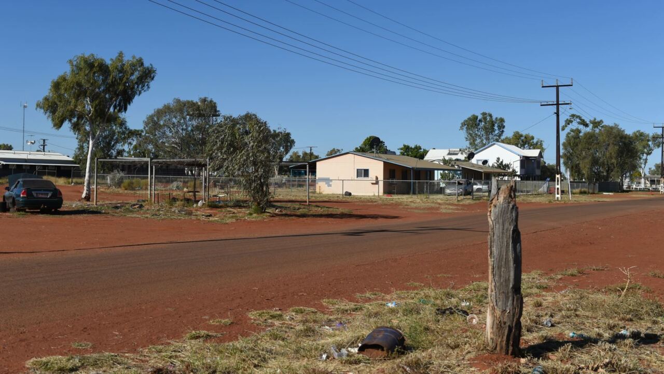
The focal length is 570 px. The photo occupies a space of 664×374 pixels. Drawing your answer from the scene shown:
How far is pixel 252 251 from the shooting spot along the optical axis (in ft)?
48.8

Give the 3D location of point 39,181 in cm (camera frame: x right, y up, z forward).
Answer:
(-1311, 27, 2562)

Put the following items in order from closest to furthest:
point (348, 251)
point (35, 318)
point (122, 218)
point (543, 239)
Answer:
point (35, 318), point (348, 251), point (543, 239), point (122, 218)

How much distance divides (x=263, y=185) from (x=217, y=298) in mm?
18722

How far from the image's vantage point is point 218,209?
30.2m

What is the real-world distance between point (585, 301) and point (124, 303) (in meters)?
7.04

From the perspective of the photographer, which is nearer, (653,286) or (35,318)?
(35,318)

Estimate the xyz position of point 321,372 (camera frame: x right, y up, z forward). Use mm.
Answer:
(-98, -1787, 5520)

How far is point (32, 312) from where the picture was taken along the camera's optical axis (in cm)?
785

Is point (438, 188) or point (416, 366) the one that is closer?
point (416, 366)

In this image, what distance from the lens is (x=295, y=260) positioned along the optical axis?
13406mm

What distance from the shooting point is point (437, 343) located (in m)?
6.46

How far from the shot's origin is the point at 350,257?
46.2 ft

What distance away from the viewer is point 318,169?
6203 centimetres

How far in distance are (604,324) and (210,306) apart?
550cm

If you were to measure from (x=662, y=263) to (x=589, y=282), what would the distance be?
4137 mm

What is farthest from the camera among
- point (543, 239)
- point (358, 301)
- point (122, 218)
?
point (122, 218)

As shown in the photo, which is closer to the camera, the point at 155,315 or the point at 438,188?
the point at 155,315

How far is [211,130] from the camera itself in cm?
2894

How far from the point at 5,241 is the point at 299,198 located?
105 ft

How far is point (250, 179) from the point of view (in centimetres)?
2725

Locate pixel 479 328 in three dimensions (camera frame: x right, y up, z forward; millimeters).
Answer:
(1836, -1765, 7133)

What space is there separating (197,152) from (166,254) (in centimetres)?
6435
